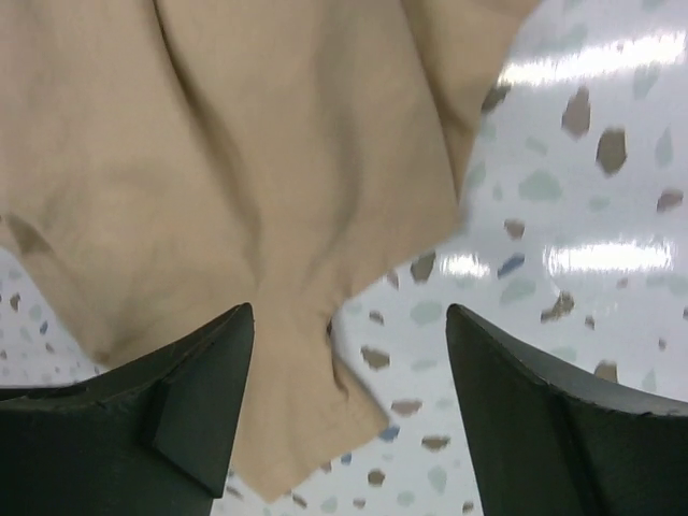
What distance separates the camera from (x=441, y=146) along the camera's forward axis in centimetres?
20.5

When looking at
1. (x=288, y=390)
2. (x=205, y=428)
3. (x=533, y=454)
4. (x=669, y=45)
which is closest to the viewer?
(x=533, y=454)

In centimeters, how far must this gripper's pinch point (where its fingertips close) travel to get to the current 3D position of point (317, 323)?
12.4

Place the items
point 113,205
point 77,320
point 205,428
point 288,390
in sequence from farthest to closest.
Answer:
1. point 77,320
2. point 288,390
3. point 113,205
4. point 205,428

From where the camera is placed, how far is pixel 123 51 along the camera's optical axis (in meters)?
0.185

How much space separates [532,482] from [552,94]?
0.567ft

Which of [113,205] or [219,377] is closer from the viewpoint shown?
[219,377]

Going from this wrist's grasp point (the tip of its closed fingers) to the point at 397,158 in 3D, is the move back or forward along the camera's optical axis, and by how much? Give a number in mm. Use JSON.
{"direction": "forward", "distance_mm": 69}

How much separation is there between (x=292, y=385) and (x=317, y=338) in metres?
0.045

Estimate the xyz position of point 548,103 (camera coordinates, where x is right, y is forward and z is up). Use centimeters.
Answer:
(9.0, 19.3, 7.4)

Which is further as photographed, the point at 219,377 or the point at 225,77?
the point at 225,77

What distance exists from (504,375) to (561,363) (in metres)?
0.013

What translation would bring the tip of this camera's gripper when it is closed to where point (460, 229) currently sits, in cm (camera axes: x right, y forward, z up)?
(5.8, 7.4, 3.7)

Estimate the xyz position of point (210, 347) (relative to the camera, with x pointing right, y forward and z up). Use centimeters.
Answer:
(-3.5, 10.5, -2.1)

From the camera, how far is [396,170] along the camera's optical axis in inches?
8.77

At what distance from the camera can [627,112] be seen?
184mm

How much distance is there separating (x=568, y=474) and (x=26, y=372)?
1.545ft

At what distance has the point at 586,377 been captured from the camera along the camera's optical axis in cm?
8.5

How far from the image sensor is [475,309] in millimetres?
235

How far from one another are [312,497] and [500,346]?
0.918 ft

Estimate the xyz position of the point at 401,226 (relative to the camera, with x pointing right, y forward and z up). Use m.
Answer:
(0.027, 0.233, 0.021)

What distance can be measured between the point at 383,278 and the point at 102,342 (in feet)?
0.803

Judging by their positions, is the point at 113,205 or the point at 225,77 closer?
the point at 225,77

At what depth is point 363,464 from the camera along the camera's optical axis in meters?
0.297

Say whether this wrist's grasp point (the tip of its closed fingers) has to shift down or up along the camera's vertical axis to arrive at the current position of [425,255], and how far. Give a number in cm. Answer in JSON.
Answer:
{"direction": "up", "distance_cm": 2.3}

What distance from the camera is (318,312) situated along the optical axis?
267 mm

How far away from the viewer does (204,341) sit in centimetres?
10.7
